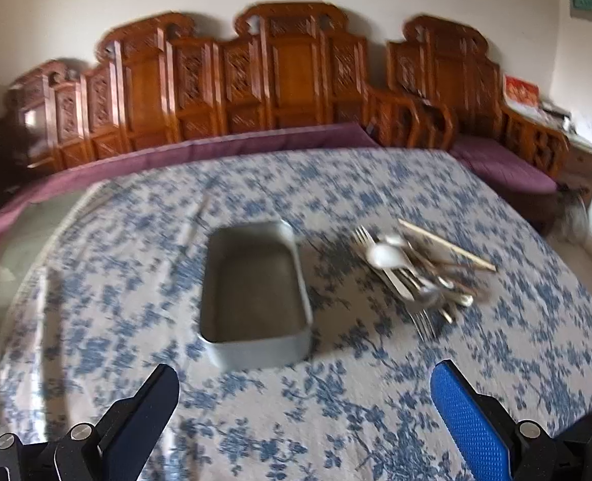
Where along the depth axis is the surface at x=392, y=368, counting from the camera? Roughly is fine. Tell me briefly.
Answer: About 0.32 meters from the camera.
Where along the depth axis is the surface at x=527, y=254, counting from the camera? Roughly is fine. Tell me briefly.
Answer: About 0.48 meters from the camera.
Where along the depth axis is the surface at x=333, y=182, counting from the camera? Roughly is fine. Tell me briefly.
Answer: About 0.68 meters from the camera.
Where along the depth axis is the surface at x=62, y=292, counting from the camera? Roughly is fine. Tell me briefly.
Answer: About 0.43 meters from the camera.
